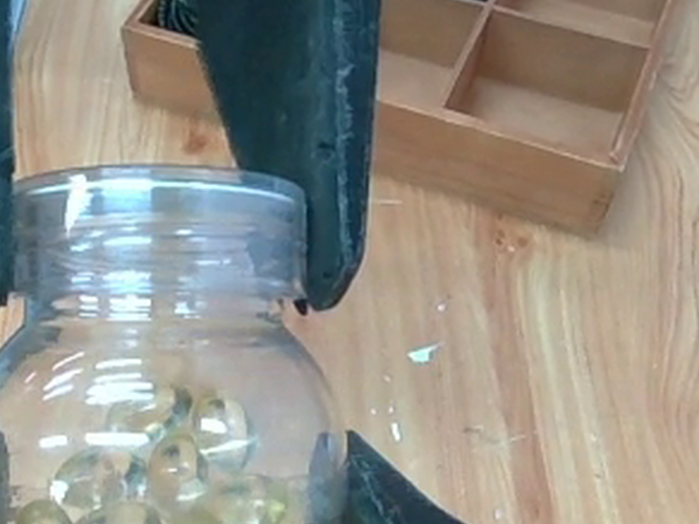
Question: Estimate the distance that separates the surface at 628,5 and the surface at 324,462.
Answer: 20.2 in

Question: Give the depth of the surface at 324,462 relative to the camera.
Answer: Approximately 4.3 in.

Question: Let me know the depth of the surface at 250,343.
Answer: 4.2 in from the camera.

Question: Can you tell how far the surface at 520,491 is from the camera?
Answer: Somewhere near 15.5 in.

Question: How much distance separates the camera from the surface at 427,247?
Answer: Roughly 18.5 in from the viewpoint.

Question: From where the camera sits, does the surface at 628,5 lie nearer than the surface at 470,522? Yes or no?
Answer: no

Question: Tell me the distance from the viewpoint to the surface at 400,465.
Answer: Around 15.6 in.

